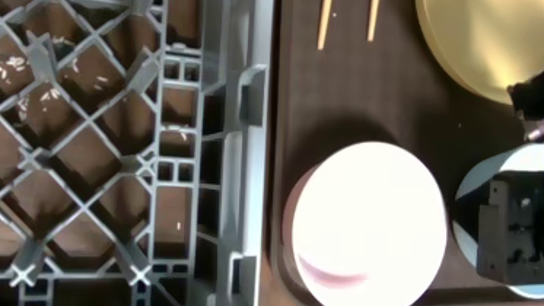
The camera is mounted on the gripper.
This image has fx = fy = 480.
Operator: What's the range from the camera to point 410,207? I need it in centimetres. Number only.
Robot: 35.6
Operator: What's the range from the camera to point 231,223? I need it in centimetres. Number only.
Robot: 25.7
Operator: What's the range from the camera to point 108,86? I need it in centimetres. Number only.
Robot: 30.5
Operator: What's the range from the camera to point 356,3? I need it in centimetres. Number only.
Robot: 38.1
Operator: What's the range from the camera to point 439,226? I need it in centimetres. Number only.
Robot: 34.7
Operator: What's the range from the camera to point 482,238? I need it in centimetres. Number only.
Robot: 29.9
